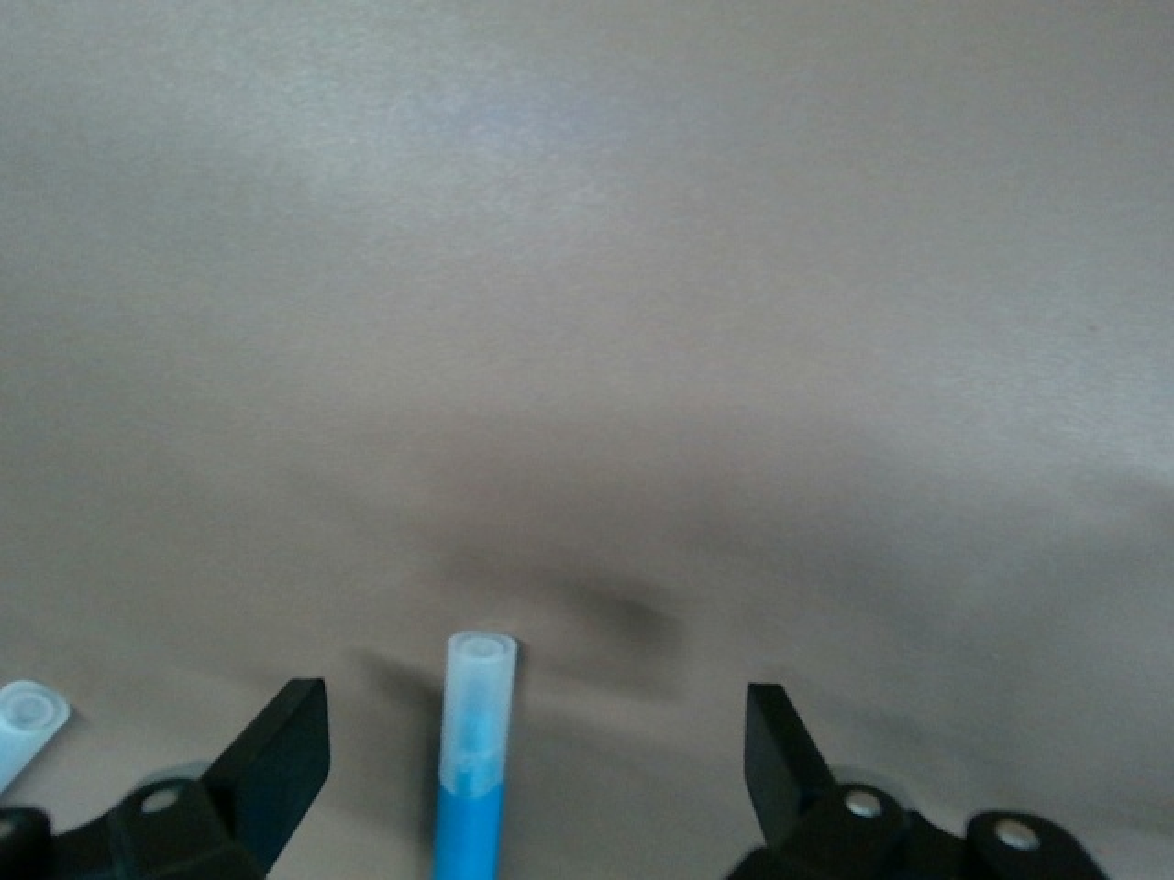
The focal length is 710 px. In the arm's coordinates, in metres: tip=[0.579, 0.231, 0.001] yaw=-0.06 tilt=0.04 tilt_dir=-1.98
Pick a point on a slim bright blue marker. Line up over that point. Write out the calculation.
Slim bright blue marker: at (474, 752)
Spot straight below the gripper: (546, 686)
Gap right in the picture ≈ -0.017 m
Gap up in the picture ≈ -0.014 m
Picture right, in the arm's axes = (cos(yaw), sin(yaw)) = (cos(-0.06), sin(-0.06)) = (0.998, -0.060)
Picture up, in the arm's axes = (-sin(yaw), cos(yaw)) = (0.060, 0.998)
Move = gap right · picture right + gap up · picture up = -0.017 · (0.998, -0.060) + (-0.014) · (0.060, 0.998) = (-0.018, -0.013) m
Goal = tip + move = (0.579, 0.231) + (-0.018, -0.013) = (0.561, 0.218) m
Length of the move = √((-0.018)² + (-0.013)²) = 0.022 m
Lined up to begin with (within 0.02 m)? 0.022 ≥ 0.02, so no
